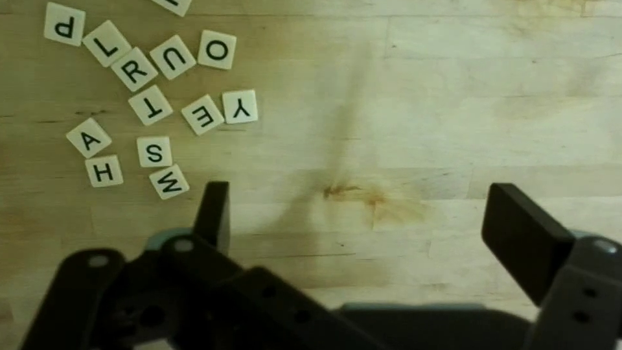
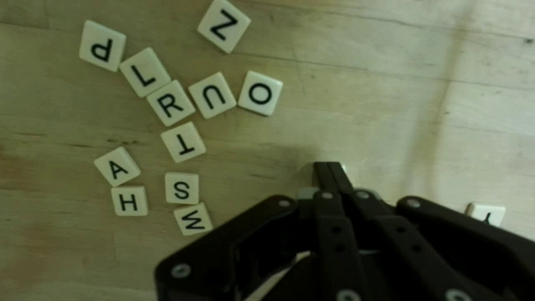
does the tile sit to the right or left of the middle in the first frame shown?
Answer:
left
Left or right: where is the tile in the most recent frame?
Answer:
left
